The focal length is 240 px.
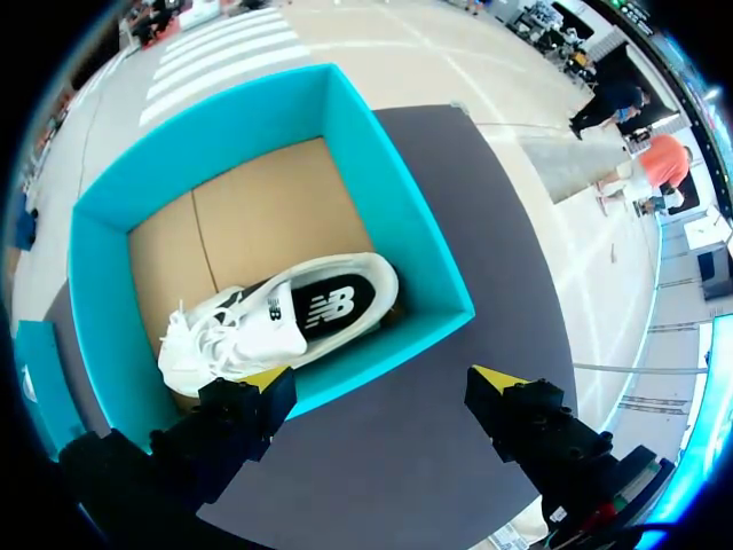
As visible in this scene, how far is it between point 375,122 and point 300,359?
0.691 feet

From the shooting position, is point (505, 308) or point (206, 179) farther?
point (505, 308)

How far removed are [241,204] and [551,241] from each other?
1868mm

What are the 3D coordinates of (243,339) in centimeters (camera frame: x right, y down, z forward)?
(-11.3, 4.7, 16.9)

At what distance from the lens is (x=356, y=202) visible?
0.300 meters

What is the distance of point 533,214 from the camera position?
1425 millimetres

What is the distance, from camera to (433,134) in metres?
0.368

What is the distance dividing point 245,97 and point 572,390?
77.4 centimetres

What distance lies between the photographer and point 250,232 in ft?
0.880

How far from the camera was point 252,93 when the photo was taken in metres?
0.167

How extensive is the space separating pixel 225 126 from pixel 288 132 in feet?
0.308

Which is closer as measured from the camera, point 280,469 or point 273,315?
point 273,315

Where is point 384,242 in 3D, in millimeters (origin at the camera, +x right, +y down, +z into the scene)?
(2, -45, 273)

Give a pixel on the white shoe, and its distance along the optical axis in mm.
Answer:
[288,315], 167 mm

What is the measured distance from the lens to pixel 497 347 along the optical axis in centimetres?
34.2

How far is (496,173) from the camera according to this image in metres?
0.394

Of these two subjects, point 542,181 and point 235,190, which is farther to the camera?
point 542,181

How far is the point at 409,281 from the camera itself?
0.829ft
